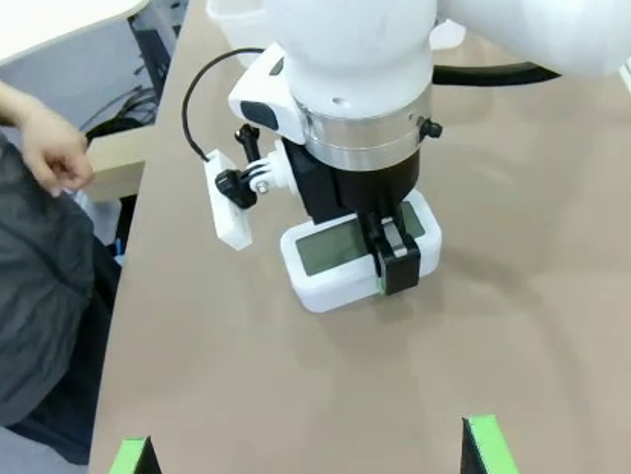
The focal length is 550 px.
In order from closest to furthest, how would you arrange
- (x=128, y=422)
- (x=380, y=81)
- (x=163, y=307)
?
(x=380, y=81)
(x=128, y=422)
(x=163, y=307)

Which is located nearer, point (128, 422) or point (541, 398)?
point (541, 398)

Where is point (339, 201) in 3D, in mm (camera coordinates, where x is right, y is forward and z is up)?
(17, 389, 25)

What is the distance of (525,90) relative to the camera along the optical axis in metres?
0.611

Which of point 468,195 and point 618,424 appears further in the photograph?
point 468,195

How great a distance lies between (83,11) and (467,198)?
82.2cm

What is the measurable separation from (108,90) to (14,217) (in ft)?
6.713

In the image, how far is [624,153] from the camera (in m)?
0.539

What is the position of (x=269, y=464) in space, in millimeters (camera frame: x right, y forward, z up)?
(-38, 431, -187)

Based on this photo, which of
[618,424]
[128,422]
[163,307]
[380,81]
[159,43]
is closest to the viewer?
[380,81]

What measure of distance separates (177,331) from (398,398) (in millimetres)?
221

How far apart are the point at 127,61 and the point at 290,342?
2400mm

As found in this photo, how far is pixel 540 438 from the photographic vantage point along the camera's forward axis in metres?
0.401

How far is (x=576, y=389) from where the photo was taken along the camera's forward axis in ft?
1.365

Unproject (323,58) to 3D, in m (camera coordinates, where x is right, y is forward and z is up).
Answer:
(0.004, 0.267, 0.089)

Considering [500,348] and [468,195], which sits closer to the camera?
[500,348]

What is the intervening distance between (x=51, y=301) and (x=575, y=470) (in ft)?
1.897

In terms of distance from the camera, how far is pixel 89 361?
0.701 metres

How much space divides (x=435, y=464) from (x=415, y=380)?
0.074 metres

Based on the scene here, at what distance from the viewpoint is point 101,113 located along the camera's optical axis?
2.317 meters

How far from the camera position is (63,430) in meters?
0.711

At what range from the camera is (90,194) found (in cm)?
174.9

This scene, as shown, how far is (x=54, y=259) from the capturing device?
0.622 meters
